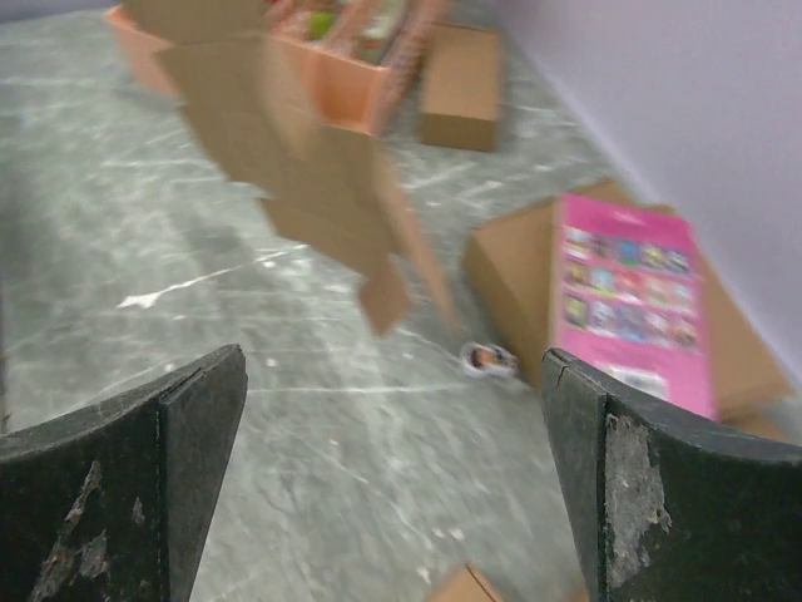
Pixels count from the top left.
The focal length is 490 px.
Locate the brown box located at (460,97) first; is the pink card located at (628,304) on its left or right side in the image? right
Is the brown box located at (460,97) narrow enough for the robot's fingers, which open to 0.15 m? yes
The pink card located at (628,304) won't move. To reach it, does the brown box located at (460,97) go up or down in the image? down
